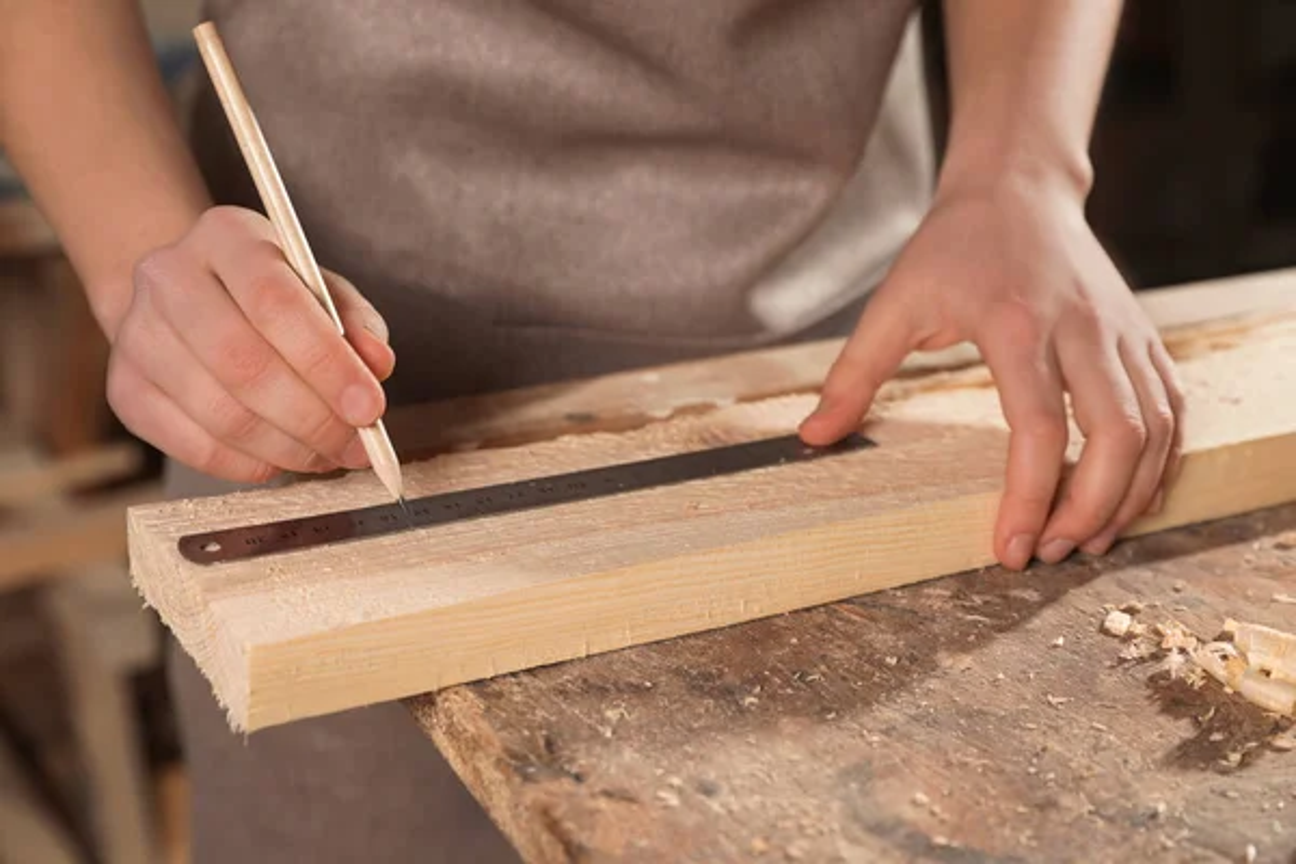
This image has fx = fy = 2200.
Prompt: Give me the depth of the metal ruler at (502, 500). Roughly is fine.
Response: Roughly 81 cm from the viewpoint.

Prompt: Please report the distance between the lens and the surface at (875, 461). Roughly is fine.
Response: Somewhere near 86 cm.

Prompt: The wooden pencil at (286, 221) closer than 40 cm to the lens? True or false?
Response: False.

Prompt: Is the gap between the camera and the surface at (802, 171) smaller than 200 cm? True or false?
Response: True.

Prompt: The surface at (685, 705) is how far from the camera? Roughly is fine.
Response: 73 cm or so.

